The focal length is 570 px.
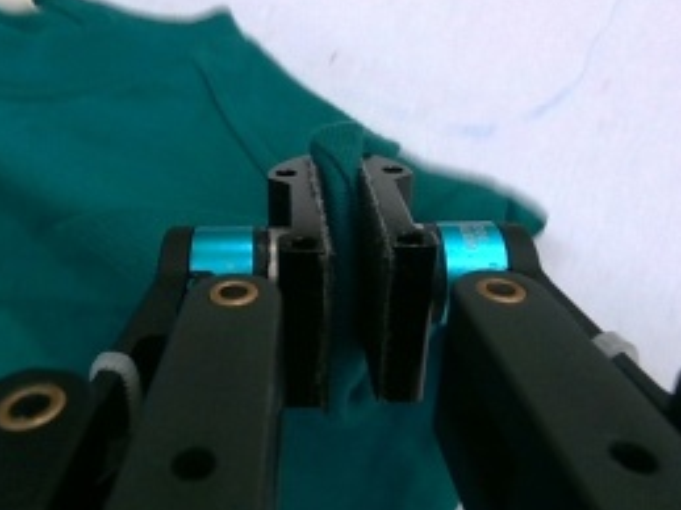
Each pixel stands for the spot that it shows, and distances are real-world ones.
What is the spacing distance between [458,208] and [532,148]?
0.034 m

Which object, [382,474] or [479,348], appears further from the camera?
[382,474]

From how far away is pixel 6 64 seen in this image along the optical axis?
19.0cm

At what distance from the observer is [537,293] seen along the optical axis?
7.8 cm

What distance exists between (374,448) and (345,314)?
0.027m

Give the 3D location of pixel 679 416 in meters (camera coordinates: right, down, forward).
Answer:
(0.036, 0.017, 0.065)

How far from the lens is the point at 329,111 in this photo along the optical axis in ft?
0.596

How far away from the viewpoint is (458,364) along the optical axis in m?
0.077

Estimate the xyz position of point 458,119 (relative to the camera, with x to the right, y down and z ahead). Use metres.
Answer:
(0.036, -0.042, 0.179)

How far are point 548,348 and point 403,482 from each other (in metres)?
0.055

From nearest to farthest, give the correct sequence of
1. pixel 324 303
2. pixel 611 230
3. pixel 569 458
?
pixel 569 458, pixel 324 303, pixel 611 230

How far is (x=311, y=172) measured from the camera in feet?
0.383

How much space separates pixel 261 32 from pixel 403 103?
0.215 feet

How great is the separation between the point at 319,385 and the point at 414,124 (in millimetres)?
110

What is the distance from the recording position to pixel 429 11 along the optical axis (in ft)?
0.667

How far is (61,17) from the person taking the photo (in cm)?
19.7

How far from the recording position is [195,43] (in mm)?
190

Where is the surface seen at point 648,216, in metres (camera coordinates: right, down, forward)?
(0.080, -0.010, 0.156)

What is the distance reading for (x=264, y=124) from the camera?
17.5 cm

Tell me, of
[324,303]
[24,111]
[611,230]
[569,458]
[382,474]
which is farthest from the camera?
[24,111]

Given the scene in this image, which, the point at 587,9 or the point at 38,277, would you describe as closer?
the point at 38,277

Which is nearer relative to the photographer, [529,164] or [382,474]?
[382,474]

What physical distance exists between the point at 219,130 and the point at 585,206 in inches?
4.23
